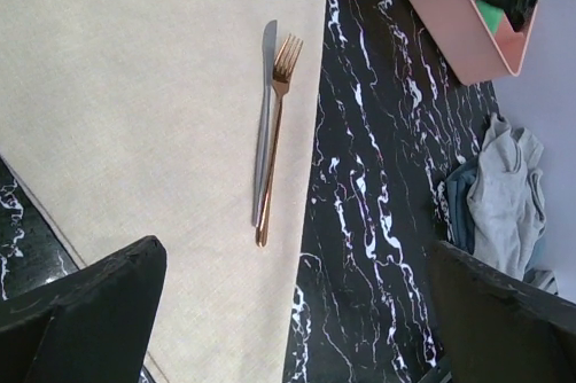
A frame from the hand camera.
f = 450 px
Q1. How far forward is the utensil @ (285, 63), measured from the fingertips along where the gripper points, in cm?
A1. 31.6

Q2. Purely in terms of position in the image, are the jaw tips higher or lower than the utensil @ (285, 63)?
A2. lower

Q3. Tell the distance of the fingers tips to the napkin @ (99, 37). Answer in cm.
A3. 27.8

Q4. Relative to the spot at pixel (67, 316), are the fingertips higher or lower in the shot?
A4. higher

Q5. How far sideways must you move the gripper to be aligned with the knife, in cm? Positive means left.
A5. +3.4

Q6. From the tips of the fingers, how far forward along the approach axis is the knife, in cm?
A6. 33.5

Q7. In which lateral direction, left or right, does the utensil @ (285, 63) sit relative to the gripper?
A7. left

